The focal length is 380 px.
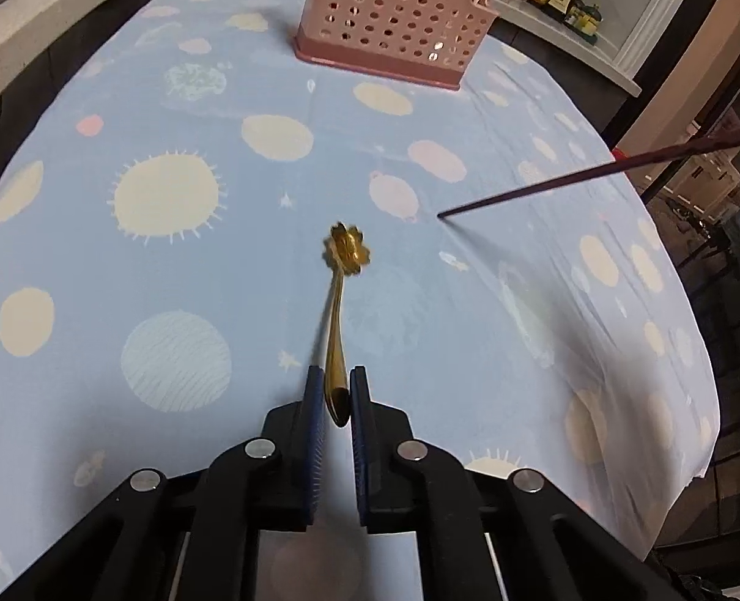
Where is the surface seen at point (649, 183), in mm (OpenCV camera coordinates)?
(2250, -874, 2277)

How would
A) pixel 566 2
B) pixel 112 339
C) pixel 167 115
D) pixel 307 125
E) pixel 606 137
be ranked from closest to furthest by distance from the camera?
pixel 112 339 → pixel 167 115 → pixel 307 125 → pixel 566 2 → pixel 606 137

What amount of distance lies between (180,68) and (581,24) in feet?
4.39

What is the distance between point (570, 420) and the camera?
0.640 feet

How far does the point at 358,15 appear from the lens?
0.855 ft

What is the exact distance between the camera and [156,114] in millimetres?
201

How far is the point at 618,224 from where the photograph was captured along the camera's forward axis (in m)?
0.34

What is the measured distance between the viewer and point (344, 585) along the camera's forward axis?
119 mm

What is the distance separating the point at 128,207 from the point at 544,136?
424 millimetres

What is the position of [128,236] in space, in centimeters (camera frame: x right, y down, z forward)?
(-12.0, -3.1, 15.9)

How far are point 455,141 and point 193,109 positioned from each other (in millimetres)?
211

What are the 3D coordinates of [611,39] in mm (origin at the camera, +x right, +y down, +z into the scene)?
(877, -879, 870)

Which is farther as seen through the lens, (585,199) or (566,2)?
(566,2)

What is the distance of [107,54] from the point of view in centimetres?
21.7

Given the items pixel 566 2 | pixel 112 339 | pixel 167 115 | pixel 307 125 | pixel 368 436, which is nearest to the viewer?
pixel 368 436

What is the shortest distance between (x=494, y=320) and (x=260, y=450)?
16.6cm

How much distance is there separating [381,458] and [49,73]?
42.5 centimetres

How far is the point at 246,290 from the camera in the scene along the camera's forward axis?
0.17m

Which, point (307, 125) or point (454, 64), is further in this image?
point (454, 64)

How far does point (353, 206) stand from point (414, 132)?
0.367 ft

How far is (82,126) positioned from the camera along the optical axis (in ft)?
0.57

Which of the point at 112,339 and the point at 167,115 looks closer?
the point at 112,339

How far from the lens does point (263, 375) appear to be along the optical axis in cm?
15.3
